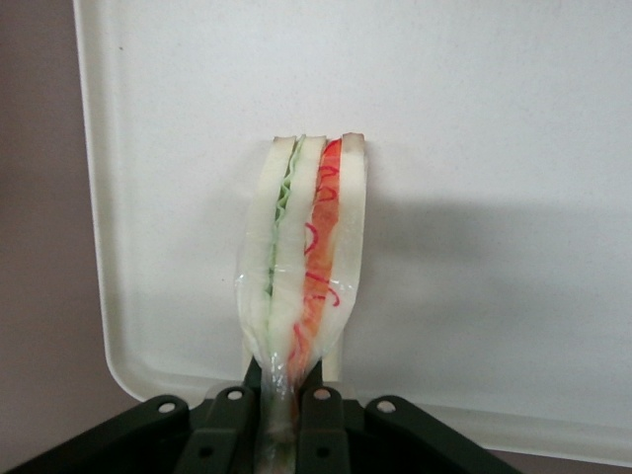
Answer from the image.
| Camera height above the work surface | 213 mm |
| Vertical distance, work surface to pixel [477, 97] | 0 mm |
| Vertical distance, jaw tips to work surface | 72 mm |
